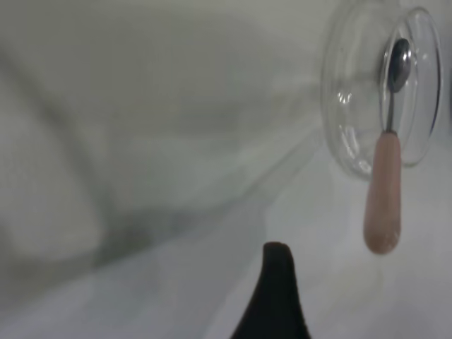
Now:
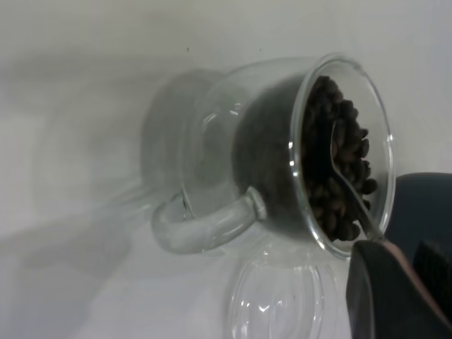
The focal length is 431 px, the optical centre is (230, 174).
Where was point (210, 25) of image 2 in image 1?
out of view
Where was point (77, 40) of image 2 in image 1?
out of view
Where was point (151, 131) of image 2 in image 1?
out of view
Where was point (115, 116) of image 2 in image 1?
out of view
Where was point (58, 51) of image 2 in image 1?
out of view
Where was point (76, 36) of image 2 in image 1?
out of view
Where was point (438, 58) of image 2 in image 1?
out of view
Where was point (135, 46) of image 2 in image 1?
out of view
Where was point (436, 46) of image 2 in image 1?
out of view
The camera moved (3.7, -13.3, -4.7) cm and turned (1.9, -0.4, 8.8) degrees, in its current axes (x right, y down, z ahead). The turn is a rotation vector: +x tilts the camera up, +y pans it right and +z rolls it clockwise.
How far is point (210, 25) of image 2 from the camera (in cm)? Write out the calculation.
In image 1: out of view, so can't triangulate
Estimated depth ~ 24.5 cm
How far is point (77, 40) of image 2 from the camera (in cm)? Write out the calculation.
In image 1: out of view, so can't triangulate
Estimated depth ~ 18.6 cm
